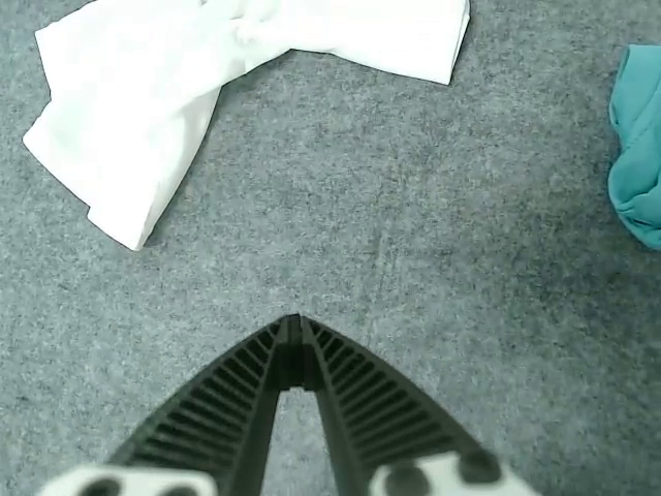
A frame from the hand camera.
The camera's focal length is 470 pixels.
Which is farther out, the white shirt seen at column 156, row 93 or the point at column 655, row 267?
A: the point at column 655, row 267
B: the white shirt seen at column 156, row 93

B

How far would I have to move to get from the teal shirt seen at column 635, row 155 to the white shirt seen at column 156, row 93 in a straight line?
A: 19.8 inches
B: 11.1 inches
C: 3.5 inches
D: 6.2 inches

B

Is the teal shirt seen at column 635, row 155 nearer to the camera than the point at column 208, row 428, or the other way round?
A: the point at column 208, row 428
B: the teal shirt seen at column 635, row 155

A

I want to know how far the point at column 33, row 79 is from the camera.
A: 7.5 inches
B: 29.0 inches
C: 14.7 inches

C

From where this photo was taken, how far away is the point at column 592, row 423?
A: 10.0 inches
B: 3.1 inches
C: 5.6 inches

A

